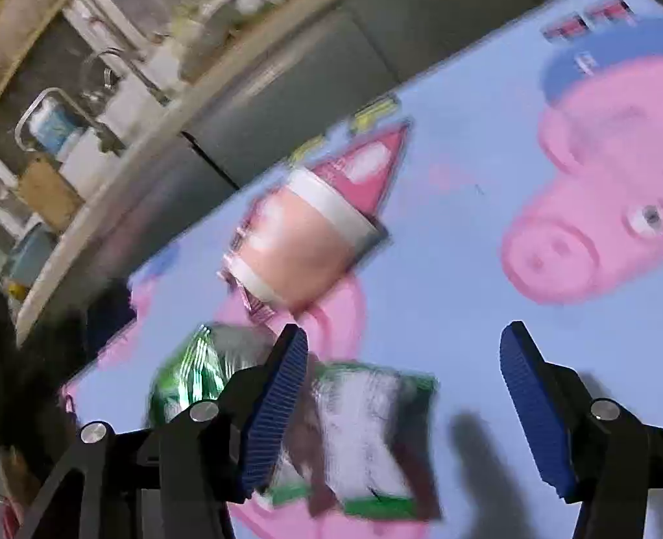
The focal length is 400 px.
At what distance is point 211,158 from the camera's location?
2.437ft

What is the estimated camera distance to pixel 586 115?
0.187m

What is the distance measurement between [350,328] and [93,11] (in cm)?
141.2

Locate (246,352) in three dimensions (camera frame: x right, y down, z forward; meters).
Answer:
(-0.046, 0.043, 0.205)

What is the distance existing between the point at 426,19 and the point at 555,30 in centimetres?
50.0

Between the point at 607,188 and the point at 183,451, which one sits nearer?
the point at 183,451

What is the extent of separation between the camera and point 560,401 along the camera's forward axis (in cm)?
7.4

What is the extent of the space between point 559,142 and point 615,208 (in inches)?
2.43

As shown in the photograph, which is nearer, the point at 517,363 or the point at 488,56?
the point at 517,363

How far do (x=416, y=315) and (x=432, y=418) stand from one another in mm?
56

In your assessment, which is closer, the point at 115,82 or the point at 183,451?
the point at 183,451

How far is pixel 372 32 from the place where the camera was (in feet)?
2.143

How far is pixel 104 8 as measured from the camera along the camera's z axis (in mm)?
1010

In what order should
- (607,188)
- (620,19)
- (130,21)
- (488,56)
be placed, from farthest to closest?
(130,21), (488,56), (620,19), (607,188)

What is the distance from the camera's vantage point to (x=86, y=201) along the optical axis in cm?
124.7

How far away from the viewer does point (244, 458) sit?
0.075 m

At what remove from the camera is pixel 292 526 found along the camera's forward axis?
0.599ft

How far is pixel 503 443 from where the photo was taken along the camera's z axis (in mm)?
139

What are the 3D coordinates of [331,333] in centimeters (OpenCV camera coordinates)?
(-0.1, 3.8, 24.0)

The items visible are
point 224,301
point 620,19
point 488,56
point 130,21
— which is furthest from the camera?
point 130,21

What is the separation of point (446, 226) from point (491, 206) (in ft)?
0.095

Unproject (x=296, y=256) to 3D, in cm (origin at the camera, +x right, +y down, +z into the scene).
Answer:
(-2.1, -0.8, 24.0)

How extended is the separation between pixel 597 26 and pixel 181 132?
0.701m
